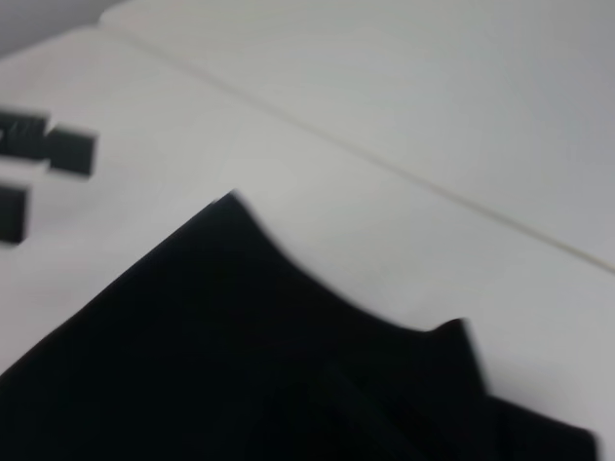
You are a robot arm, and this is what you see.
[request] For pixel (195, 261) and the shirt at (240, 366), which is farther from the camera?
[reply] pixel (195, 261)
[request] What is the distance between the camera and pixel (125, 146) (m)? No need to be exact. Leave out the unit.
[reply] 0.47
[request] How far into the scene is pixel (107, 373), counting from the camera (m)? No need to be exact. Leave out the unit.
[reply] 0.30
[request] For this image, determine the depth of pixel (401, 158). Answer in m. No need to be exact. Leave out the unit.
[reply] 0.42
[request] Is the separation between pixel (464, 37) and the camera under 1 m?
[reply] yep
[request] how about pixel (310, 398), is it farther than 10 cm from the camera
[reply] yep
